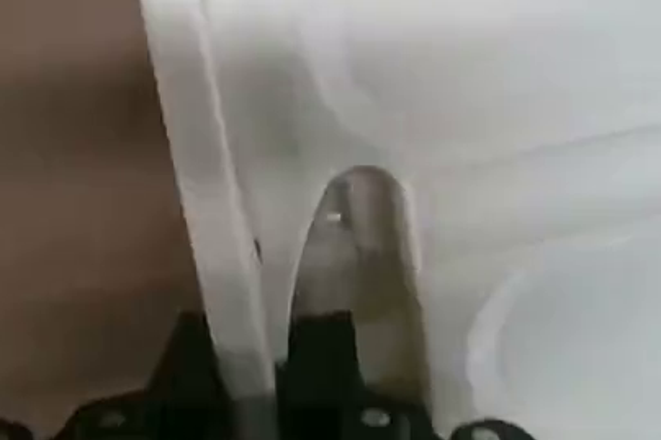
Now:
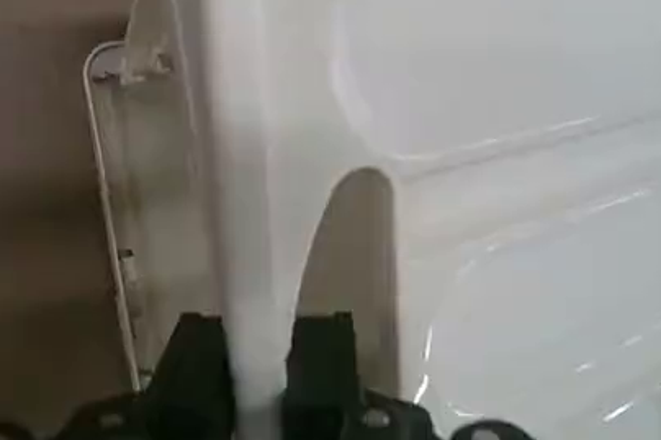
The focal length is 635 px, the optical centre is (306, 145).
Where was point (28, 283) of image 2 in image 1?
[87, 248]
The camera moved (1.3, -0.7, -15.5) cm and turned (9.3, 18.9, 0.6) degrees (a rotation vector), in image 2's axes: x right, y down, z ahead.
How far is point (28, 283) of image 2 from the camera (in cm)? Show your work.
Same point in image 1: (87, 248)
Lens distortion: small
Without the rotation = (87, 248) rotated by (-9.3, -18.9, -0.6) degrees = (-206, 396)
Shift in x = -206 - 28 = -234 px
Pixels from centre = -206 - 306 = -512 px
Depth = (focal length * move right - pixels from centre * move ahead) / shift = (635 * 1.3 - (-512) * (-15.5)) / (-234) = (825.5 - 7936) / (-234) = -7110.5 / (-234) = 30.4 cm
